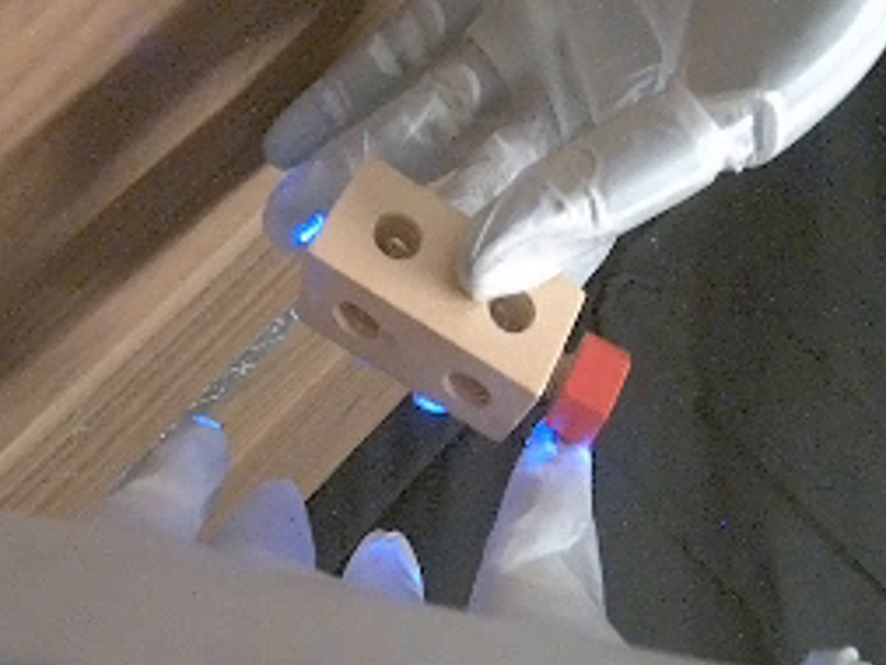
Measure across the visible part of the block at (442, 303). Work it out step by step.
True size ≈ 6.2 cm
Edges: (324, 228), (551, 373)
Size in the image = √((551 − 324)² + (373 − 228)²) = 269 px
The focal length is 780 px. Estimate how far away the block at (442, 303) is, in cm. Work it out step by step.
Distance from the camera = focal length × true size ÷ size in the image = 780 × 6.2 ÷ 269 = 18.0 cm
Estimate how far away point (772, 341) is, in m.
0.682
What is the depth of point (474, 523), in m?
0.624
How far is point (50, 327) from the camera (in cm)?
25.5
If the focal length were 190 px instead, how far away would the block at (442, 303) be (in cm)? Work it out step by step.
Distance from the camera = focal length × true size ÷ size in the image = 190 × 6.2 ÷ 269 = 4.4 cm
